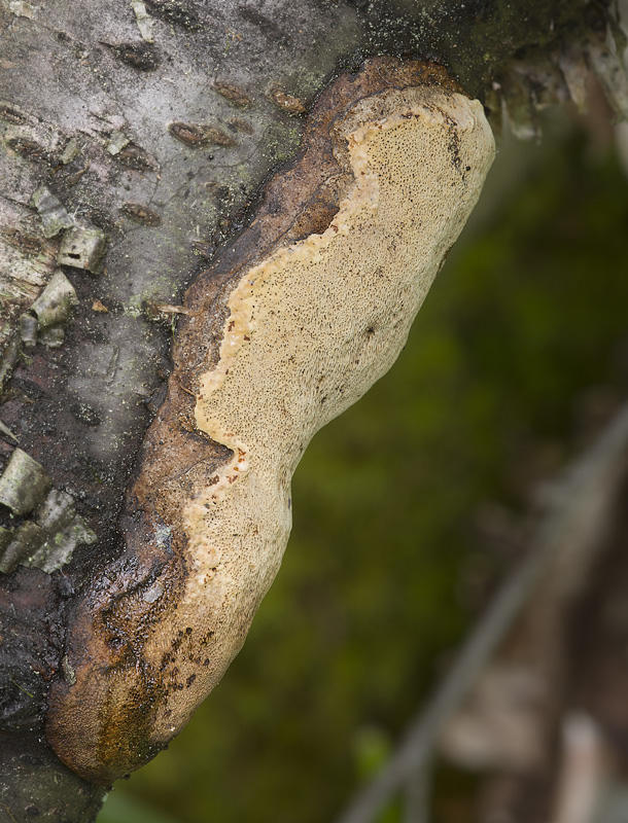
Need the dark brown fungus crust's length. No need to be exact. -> 11 centimeters
